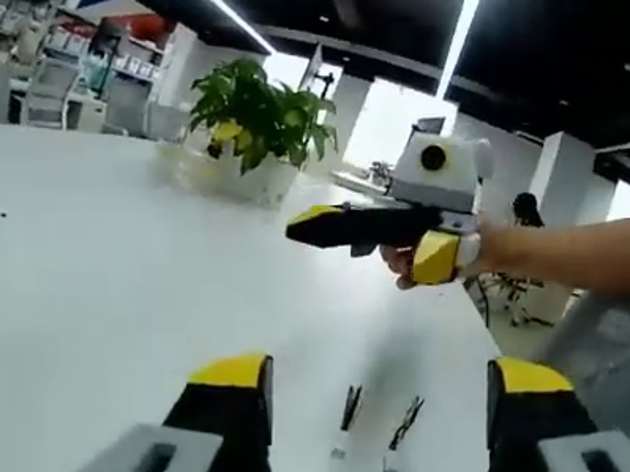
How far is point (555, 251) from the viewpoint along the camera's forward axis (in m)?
0.284

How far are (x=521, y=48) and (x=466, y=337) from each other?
3.816m

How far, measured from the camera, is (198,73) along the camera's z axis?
633.6cm

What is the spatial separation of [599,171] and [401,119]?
12.389ft

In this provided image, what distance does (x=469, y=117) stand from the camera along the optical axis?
5.247m

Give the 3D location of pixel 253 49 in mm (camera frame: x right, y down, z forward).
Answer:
(-1425, -3719, 6017)

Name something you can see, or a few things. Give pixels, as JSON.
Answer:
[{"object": "white bench", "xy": [57, 288]}]

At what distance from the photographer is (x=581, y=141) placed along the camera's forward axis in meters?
4.014

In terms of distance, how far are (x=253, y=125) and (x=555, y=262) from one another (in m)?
0.619

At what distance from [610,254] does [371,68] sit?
606.7 centimetres

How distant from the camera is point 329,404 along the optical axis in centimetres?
22.1

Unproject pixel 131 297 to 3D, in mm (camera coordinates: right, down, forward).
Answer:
(-165, 56, 262)

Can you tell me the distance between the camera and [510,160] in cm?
511.7

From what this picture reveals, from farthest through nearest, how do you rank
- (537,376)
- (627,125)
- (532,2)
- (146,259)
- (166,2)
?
(166,2)
(627,125)
(532,2)
(146,259)
(537,376)

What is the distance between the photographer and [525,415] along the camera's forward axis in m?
0.064

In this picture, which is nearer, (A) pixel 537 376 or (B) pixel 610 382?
(A) pixel 537 376

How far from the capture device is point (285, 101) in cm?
70.9
